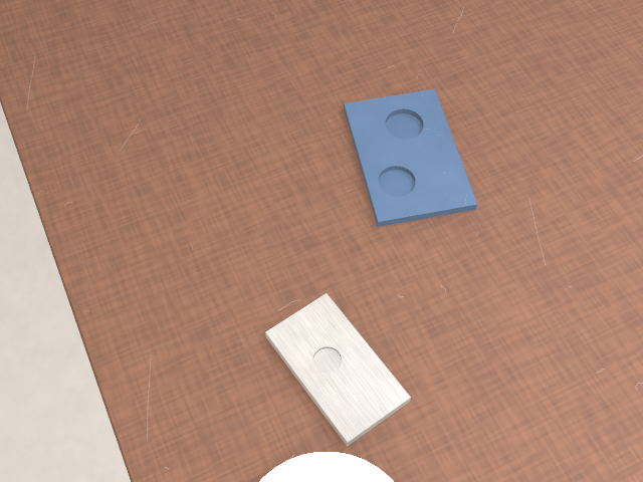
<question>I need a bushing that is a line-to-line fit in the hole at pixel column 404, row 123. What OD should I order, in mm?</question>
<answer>36</answer>
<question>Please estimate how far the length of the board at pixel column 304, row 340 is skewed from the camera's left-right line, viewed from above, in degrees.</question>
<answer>54</answer>
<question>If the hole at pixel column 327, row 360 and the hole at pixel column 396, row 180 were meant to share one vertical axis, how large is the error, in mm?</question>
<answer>182</answer>
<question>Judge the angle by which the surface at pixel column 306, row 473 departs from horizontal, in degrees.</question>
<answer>41</answer>
